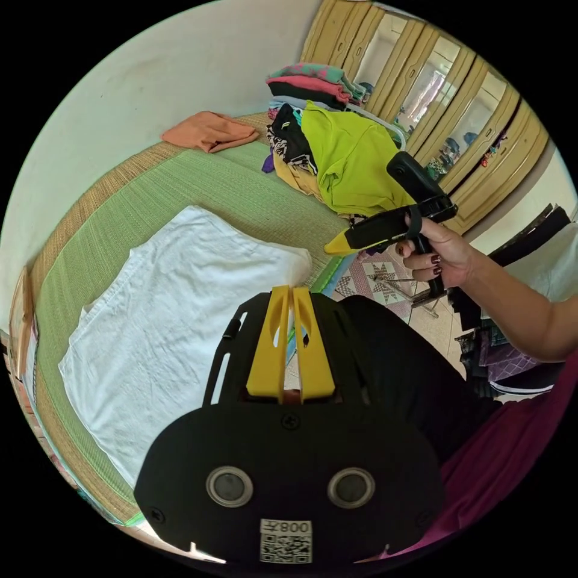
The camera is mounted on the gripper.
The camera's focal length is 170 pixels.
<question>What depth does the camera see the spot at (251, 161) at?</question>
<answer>45.2cm</answer>
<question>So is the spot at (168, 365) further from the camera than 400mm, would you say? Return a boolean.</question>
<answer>false</answer>
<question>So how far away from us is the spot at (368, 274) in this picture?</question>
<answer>106.9cm</answer>
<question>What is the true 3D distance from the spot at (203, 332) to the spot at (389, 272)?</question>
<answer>125.2cm</answer>
